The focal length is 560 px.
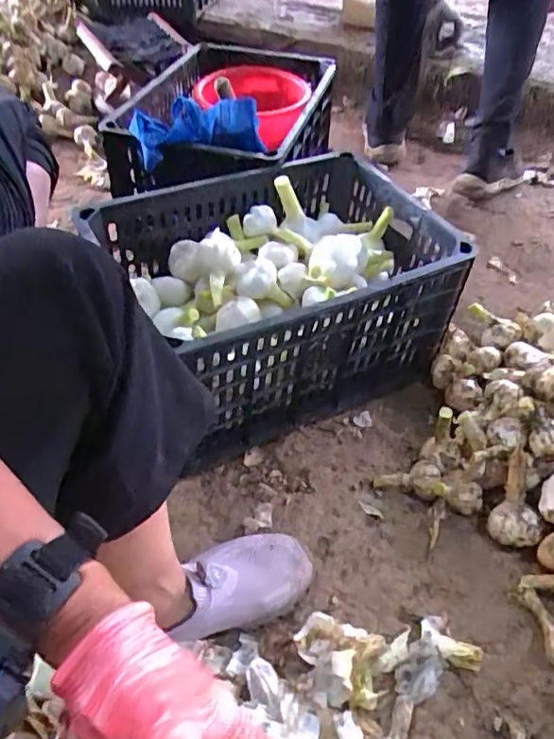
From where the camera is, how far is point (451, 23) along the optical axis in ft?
3.418

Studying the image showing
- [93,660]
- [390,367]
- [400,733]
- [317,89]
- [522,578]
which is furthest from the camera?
[317,89]

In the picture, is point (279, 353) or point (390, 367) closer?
point (279, 353)

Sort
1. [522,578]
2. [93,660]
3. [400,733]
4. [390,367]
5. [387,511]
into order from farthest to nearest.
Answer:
[390,367] > [387,511] > [522,578] > [400,733] > [93,660]

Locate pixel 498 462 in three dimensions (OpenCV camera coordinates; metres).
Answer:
(0.266, 0.112, 0.669)

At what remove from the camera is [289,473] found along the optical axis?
0.710 m

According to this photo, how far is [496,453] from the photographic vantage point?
26.28 inches

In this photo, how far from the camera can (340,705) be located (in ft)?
1.684

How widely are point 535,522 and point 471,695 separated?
0.630 ft

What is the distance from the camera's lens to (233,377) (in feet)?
2.062

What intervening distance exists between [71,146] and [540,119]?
101.1cm

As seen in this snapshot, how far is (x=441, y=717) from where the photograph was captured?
52.9 cm

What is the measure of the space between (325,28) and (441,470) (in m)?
1.002

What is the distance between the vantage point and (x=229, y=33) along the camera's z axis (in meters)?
1.315

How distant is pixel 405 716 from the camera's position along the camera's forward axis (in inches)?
20.66

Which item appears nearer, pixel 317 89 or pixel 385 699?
pixel 385 699

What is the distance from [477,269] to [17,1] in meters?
1.567

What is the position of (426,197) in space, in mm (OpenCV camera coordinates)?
(291, -335, 1082)

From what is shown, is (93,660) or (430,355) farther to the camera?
(430,355)

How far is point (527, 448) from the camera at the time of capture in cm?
66.2

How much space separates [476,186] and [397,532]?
2.242ft

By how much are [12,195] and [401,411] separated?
591 mm

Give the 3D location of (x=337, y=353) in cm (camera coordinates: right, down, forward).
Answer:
(7.8, -2.0, 71.2)
